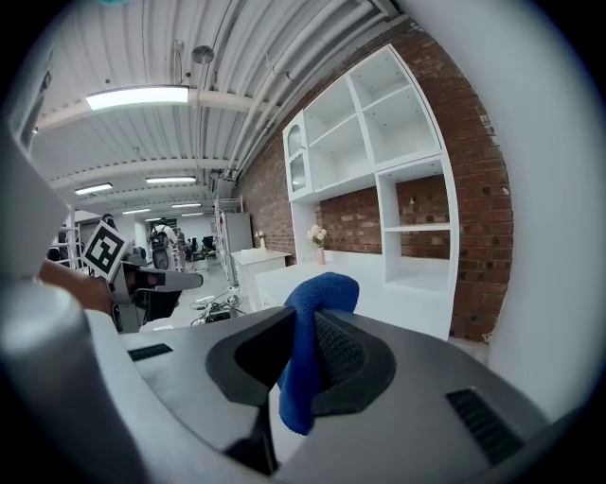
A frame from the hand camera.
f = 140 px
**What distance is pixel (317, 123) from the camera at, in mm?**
919 mm, roughly.

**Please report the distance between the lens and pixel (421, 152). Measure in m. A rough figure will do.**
I'd estimate 0.39 m.

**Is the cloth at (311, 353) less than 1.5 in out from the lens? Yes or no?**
No.

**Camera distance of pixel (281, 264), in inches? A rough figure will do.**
Somewhere near 67 in.

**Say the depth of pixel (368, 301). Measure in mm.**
Depth: 486 mm.

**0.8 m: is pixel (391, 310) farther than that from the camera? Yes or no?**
No.

